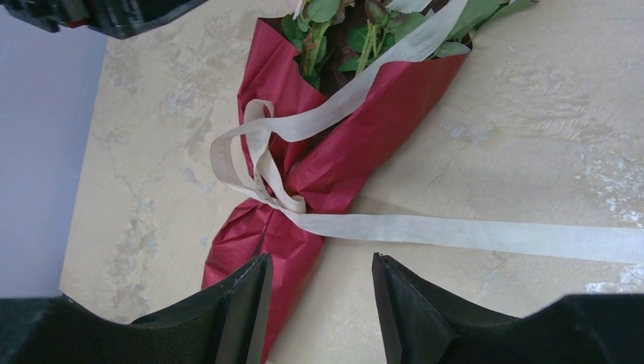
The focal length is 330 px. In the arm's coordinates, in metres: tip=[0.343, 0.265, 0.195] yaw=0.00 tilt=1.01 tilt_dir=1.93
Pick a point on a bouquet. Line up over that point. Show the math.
Bouquet: at (336, 102)
Where the gripper would land: (420, 255)
Gap right in the image ~ -0.038 m
Gap up in the image ~ 0.123 m
Image right, in the arm's axes = (cos(yaw), sin(yaw)) = (cos(0.00), sin(0.00)) = (1.000, 0.000)
Image up, in the arm's axes = (-sin(yaw), cos(yaw)) = (0.000, 1.000)
Move = gap right * image right + gap up * image up = -0.038 * (1.000, 0.000) + 0.123 * (0.000, 1.000) = (-0.038, 0.123) m
Goal = tip + move = (0.343, 0.265) + (-0.038, 0.123) = (0.305, 0.388) m
Length of the move = sqrt((-0.038)**2 + 0.123**2) = 0.129 m
Lined up to begin with (within 0.02 m)? 0.129 >= 0.02, so no
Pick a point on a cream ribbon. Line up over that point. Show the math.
Cream ribbon: at (609, 244)
Where the gripper would land: (420, 255)
Gap right in the image ~ 0.139 m
Gap up in the image ~ 0.008 m
Image right, in the arm's axes = (cos(yaw), sin(yaw)) = (cos(0.00), sin(0.00)) = (1.000, 0.000)
Image up, in the arm's axes = (-sin(yaw), cos(yaw)) = (0.000, 1.000)
Move = gap right * image right + gap up * image up = 0.139 * (1.000, 0.000) + 0.008 * (0.000, 1.000) = (0.139, 0.008) m
Goal = tip + move = (0.343, 0.265) + (0.139, 0.008) = (0.482, 0.273) m
Length of the move = sqrt(0.139**2 + 0.008**2) = 0.139 m
Lined up to begin with (within 0.02 m)? 0.139 >= 0.02, so no
